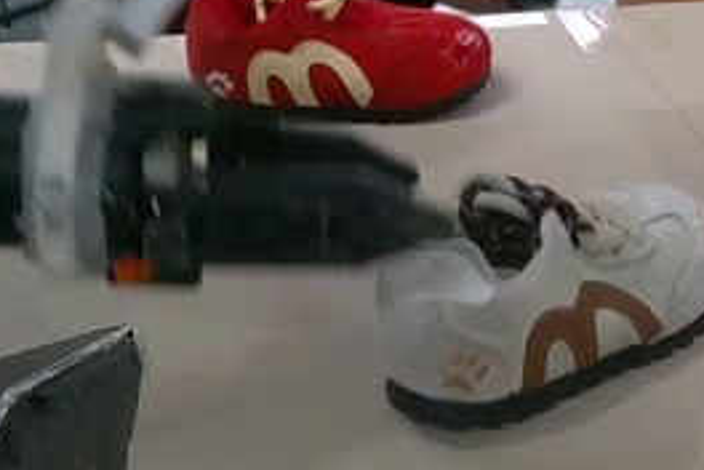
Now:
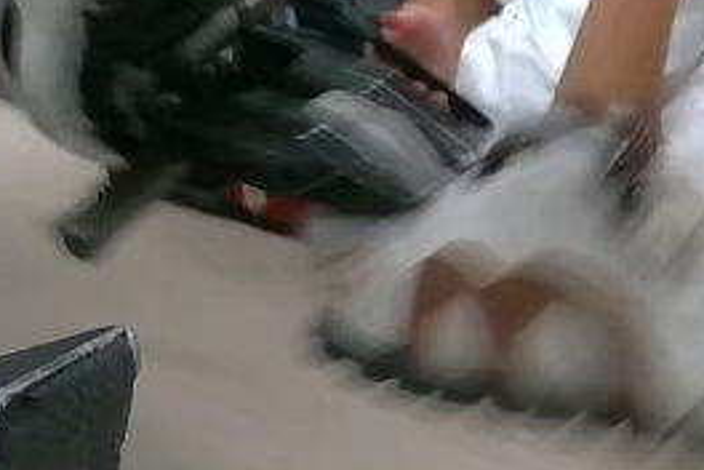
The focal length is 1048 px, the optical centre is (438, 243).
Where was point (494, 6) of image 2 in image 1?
out of view
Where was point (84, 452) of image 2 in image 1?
on the gripper
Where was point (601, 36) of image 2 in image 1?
out of view
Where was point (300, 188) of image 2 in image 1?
moved
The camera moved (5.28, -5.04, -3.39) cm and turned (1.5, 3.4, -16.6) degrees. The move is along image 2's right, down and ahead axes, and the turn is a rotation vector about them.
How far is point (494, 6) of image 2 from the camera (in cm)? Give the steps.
In image 1: out of view, so can't triangulate
Depth ≈ 111.6 cm
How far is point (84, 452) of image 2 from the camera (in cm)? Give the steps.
In image 1: it moves with the camera, so can't triangulate
Depth ≈ 8.8 cm
